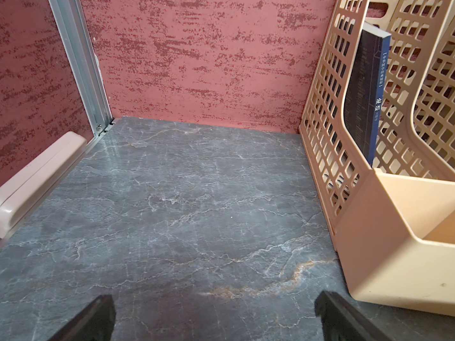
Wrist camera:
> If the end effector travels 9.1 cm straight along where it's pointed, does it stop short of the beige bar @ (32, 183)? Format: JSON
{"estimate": true}
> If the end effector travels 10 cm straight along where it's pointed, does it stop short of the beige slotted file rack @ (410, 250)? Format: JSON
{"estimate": false}
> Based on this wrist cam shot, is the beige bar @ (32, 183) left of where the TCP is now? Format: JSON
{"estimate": true}
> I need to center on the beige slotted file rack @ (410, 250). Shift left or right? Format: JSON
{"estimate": "right"}
